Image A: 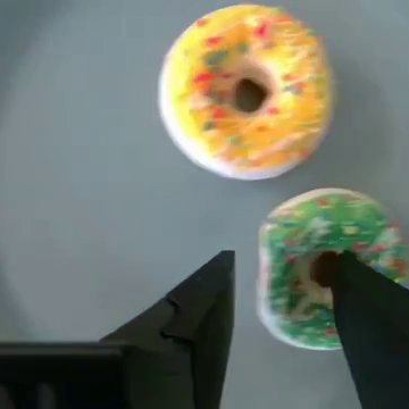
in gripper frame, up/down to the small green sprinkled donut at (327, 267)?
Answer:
up by 0.3 centimeters
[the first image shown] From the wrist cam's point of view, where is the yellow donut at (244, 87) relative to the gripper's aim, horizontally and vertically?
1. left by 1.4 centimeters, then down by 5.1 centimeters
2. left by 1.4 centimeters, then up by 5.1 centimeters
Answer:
2. left by 1.4 centimeters, then up by 5.1 centimeters
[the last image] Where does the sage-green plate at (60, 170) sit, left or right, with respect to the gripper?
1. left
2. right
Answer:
1. left
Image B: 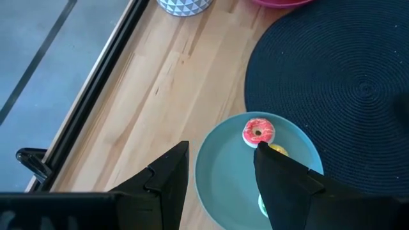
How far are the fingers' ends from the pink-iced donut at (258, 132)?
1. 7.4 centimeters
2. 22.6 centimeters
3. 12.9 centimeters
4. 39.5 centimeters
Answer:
2. 22.6 centimeters
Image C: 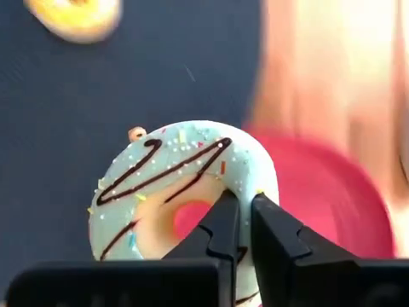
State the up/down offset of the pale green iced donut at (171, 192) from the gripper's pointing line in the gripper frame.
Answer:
up by 0.4 centimeters
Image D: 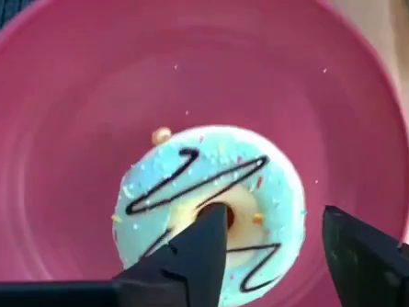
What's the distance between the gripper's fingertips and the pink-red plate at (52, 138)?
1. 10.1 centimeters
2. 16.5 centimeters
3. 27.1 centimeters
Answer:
1. 10.1 centimeters
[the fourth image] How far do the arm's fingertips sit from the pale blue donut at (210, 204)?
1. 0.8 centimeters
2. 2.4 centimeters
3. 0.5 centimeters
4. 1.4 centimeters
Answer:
2. 2.4 centimeters
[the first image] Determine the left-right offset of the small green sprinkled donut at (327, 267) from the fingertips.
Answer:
right by 1.1 centimeters
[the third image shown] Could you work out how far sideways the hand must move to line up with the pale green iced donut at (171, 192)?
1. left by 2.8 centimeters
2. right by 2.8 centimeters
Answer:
1. left by 2.8 centimeters
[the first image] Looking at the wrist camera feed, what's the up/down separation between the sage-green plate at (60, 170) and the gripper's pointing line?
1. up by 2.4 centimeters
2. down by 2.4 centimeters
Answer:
1. up by 2.4 centimeters
